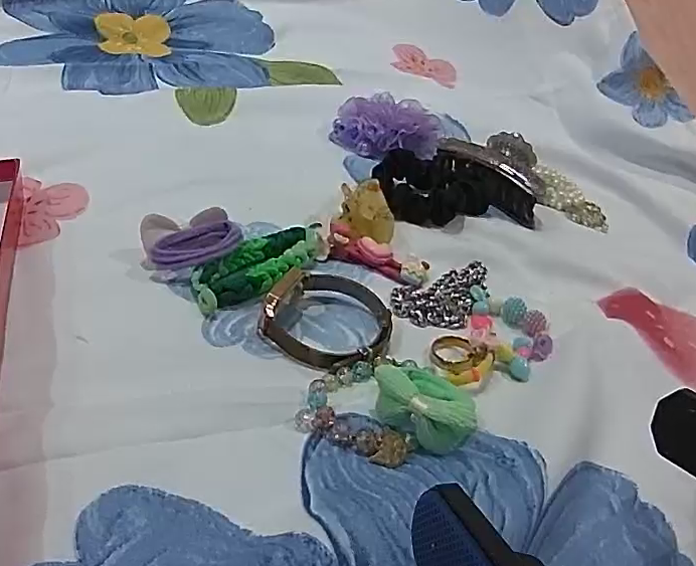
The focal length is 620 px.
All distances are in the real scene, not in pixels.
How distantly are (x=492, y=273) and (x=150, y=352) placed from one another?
0.205 metres

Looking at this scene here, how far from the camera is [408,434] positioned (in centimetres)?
23.1

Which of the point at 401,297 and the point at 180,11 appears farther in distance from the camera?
the point at 180,11

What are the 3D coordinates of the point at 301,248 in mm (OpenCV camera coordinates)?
(-24, -18, 326)

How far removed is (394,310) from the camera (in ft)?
1.044

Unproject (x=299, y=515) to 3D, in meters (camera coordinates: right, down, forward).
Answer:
(-0.014, 0.077, 0.199)

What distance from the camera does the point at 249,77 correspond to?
0.532m

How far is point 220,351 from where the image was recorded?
0.265 m

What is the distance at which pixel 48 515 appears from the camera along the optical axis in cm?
17.4

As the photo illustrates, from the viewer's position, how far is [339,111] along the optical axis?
0.486 metres

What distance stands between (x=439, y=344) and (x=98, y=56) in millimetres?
405

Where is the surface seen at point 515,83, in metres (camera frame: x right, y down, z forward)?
(0.205, -0.225, 0.681)

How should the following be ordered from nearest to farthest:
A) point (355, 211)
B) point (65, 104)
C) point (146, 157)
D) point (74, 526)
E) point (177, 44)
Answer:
point (74, 526) < point (355, 211) < point (146, 157) < point (65, 104) < point (177, 44)

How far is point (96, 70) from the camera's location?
47.0 centimetres

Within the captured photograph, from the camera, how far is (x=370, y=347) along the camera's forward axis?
0.279 m

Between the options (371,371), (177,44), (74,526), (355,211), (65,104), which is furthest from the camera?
(177,44)

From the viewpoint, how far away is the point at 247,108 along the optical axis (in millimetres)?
465

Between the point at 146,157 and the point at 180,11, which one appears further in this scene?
the point at 180,11

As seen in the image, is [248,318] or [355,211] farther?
[355,211]

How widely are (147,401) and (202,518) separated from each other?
0.198 feet

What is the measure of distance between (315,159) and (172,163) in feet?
0.332

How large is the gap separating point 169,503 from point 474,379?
0.477 ft

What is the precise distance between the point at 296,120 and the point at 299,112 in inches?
0.52
